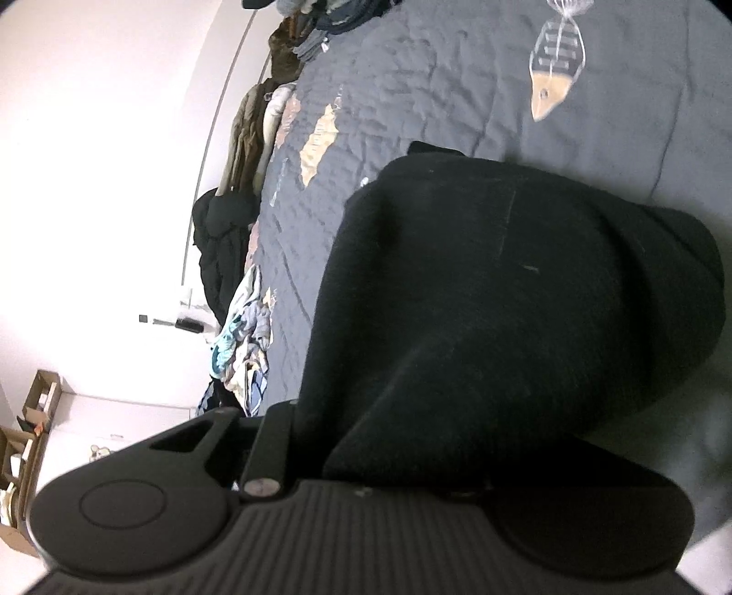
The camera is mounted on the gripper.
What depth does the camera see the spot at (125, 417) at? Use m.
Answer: It's roughly 2.000m from the lens.
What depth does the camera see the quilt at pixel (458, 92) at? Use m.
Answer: It's roughly 0.310m from the lens.
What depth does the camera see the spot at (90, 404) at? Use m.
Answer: It's roughly 1.927m from the lens.
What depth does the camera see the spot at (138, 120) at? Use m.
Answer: It's roughly 1.287m from the lens.
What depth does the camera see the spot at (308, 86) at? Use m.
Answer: It's roughly 0.956m from the lens.
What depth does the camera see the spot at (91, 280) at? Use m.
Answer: It's roughly 1.627m from the lens.
